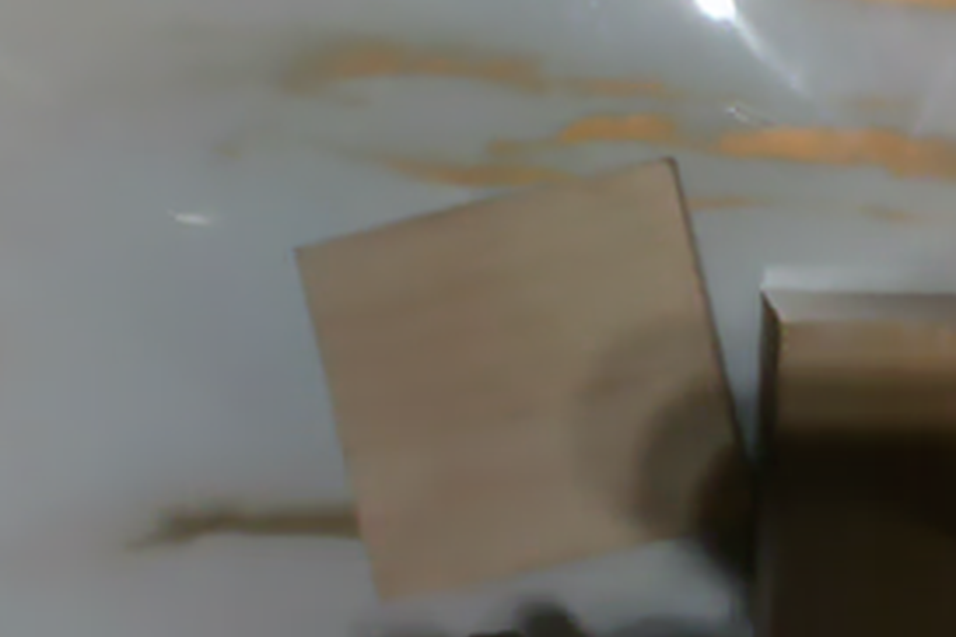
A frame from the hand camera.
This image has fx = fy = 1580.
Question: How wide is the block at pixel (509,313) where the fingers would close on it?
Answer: Close to 5.0 cm.

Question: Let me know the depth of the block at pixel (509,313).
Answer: The block at pixel (509,313) sits about 20.1 cm away.

